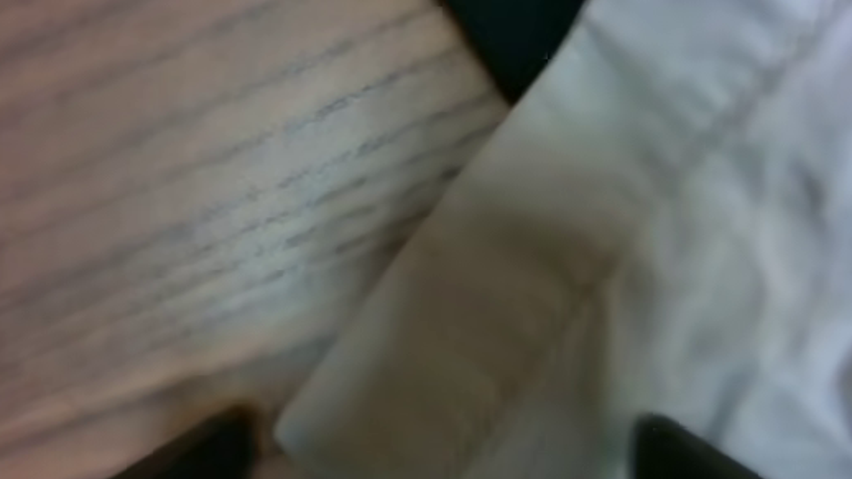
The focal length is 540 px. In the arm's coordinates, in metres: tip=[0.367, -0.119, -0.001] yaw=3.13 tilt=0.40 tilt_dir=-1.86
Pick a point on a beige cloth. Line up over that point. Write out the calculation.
Beige cloth: at (706, 201)
Spot straight below the gripper: (432, 428)
Offset right in the image: about 0.051 m
Offset up in the image: about 0.044 m
Image right, in the arm's axes = (cos(yaw), sin(yaw)) = (cos(3.13), sin(3.13)) = (-1.000, 0.012)
Image up, in the arm's axes = (-sin(yaw), cos(yaw)) = (-0.012, -1.000)
Move = offset right * image right + offset up * image up = 0.051 * (-1.000, 0.012) + 0.044 * (-0.012, -1.000) = (-0.052, -0.043) m
Target = tip + move = (0.367, -0.119) + (-0.052, -0.043) = (0.315, -0.162) m
Distance to move = sqrt((-0.052)^2 + (-0.043)^2) = 0.067 m
Lined up before moving (within 0.02 m)? 0.067 >= 0.02, so no
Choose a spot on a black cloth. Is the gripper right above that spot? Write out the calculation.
Black cloth: at (517, 4)
Spot straight below the gripper: (432, 428)
Offset right in the image: about 0.014 m
Offset up in the image: about 0.079 m
Image right, in the arm's axes = (cos(yaw), sin(yaw)) = (cos(3.13), sin(3.13)) = (-1.000, 0.012)
Image up, in the arm's axes = (-sin(yaw), cos(yaw)) = (-0.012, -1.000)
Move = offset right * image right + offset up * image up = 0.014 * (-1.000, 0.012) + 0.079 * (-0.012, -1.000) = (-0.015, -0.079) m
Target = tip + move = (0.367, -0.119) + (-0.015, -0.079) = (0.352, -0.198) m
Distance to move = sqrt((-0.015)^2 + (-0.079)^2) = 0.080 m
Lined up (within 0.02 m)? 0.080 >= 0.02, so no
